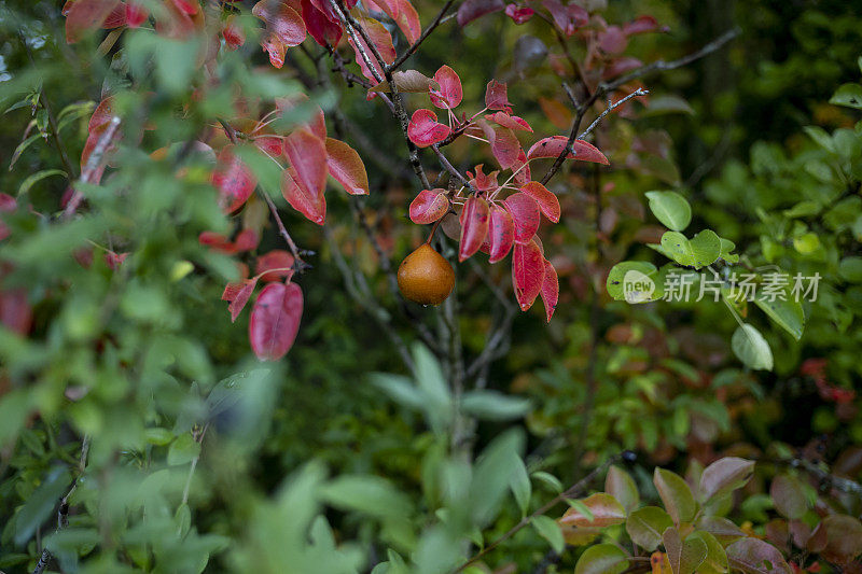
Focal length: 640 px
The overall length of the red leaf at <560, 145> works out to 6.0 cm.
The physical width of the orange fruit at <426, 277> comes out to 4.7 cm.
Between the red leaf at <560, 145> and the bare branch at <93, 165>, the greater distance from the camera belongs to the red leaf.
Straight-line distance, the slender branch at <626, 80> to the red leaf at <560, 145>: 10.1 cm.
The range from the camera to the orange fruit at <426, 277> is 53.1 cm.
Looking through the camera, the slender branch at <626, 80> is about 57.1 cm away.
